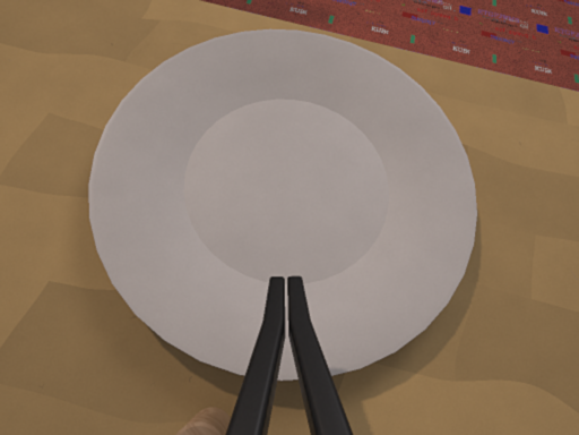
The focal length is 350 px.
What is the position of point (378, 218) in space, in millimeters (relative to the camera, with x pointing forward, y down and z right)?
(228, 0, 58)

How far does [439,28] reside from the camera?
1.473 m

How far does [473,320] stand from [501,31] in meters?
1.749

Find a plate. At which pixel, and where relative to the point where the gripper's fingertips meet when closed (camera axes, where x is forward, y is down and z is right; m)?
(282,197), offset (0.082, -0.042, -0.003)

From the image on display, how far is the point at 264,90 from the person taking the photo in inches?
10.07

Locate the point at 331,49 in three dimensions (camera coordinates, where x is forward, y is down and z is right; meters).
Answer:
(0.260, -0.126, 0.032)

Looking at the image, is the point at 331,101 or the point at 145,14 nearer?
the point at 331,101

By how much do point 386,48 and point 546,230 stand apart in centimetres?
18.6

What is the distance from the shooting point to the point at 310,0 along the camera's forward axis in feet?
4.826

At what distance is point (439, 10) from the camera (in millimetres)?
1514

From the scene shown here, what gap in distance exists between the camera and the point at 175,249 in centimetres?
20.4

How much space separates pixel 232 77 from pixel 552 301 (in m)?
0.263

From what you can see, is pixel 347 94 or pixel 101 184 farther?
pixel 347 94

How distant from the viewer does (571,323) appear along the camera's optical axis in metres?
0.217

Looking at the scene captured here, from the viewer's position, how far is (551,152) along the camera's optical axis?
26.5 cm

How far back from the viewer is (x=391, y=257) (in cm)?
21.4

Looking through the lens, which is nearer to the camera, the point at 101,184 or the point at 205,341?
the point at 205,341

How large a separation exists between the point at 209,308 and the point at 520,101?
28.7 centimetres
